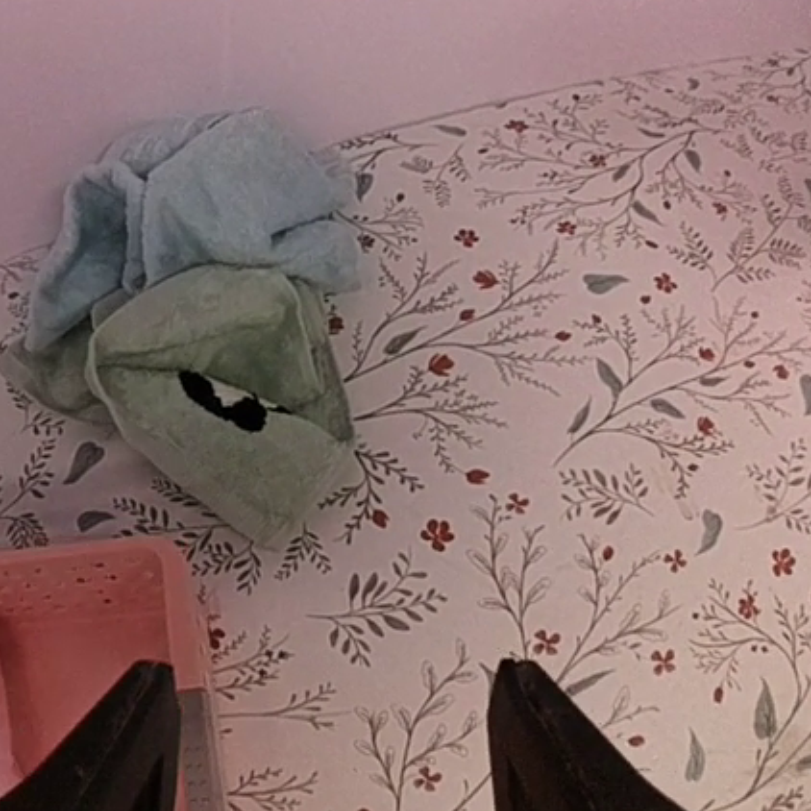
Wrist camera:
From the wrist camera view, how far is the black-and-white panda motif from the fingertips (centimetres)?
approximately 24.2 centimeters
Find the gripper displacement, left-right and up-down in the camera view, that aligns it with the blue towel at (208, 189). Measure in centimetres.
7.0 centimeters left / 2.3 centimeters up
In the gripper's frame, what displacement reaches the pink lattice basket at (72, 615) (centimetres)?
13.6 centimeters left / 16.3 centimeters down / 15.6 centimeters forward
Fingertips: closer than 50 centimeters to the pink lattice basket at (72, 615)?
yes
